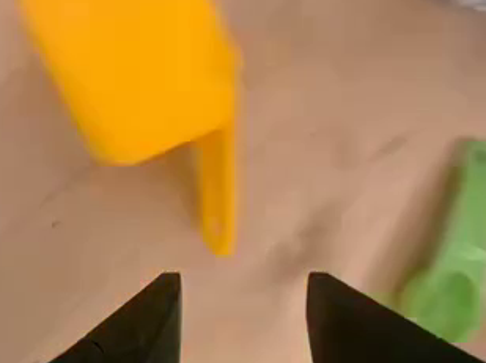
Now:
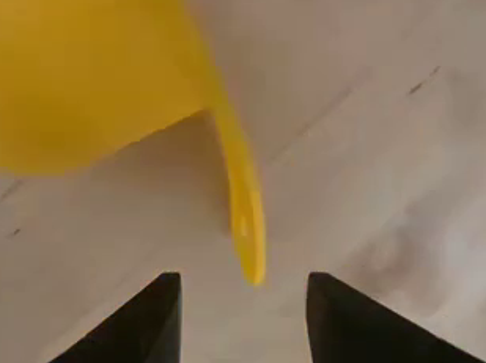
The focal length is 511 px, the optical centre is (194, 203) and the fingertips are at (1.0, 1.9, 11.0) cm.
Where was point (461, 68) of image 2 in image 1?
[337, 122]
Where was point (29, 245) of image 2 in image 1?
[59, 237]
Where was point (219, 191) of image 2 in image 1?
[187, 201]
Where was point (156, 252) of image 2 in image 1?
[143, 245]
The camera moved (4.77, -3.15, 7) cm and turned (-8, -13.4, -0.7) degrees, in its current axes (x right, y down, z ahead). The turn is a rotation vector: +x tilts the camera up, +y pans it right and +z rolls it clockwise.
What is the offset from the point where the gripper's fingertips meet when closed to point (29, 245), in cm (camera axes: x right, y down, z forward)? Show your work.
Match in image 1: (59, 237)
Lens distortion: small
Without the rotation = (59, 237) rotated by (8, 13.4, 0.7) degrees = (182, 164)
Parallax in x = 182 - 29 = 153 px
Pixels from centre = 182 - 194 = -12 px
Depth = (focal length * move right - pixels from centre * move ahead) / parallax = (511 * 4.77 - (-12) * 7) / 153 = (2437.47 - (-84)) / 153 = 2521.47 / 153 = 16.5 cm
Right of the camera = (x - centre x) * depth / focal length = (29 - 194) * 16.5 / 511 = -5.3 cm
Down from the camera = (y - centre y) * depth / focal length = (245 - 203) * 16.5 / 511 = 1.4 cm
From the fingertips = (right, down, depth) - fingertips = (-5.3, 1.4, 16.5) - (1.0, 1.9, 11.0) = (-6.3, -0.5, 5.5) cm
Is that point where the fingertips would close? no
